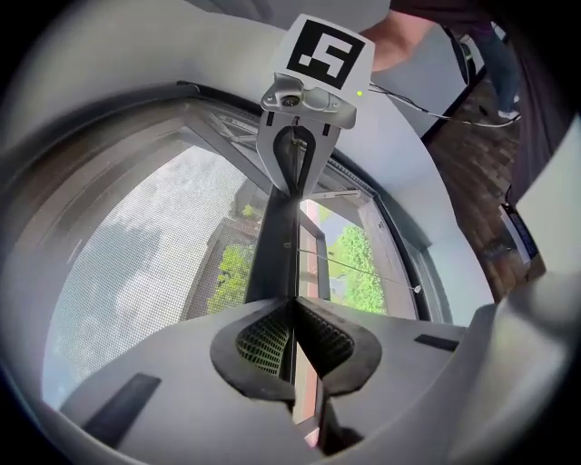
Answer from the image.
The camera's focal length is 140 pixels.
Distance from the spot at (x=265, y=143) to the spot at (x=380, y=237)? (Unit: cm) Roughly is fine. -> about 51 centimeters
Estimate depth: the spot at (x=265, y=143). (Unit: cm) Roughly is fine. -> about 13 centimeters
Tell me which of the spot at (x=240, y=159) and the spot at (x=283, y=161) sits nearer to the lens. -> the spot at (x=283, y=161)
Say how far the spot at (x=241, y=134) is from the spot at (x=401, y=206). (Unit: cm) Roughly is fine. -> about 76 centimeters
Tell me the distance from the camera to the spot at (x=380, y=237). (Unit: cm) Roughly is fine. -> about 46 centimeters
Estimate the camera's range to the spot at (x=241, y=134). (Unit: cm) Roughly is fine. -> about 37 centimeters
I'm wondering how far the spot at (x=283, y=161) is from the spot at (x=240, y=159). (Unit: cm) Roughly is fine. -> about 36 centimeters
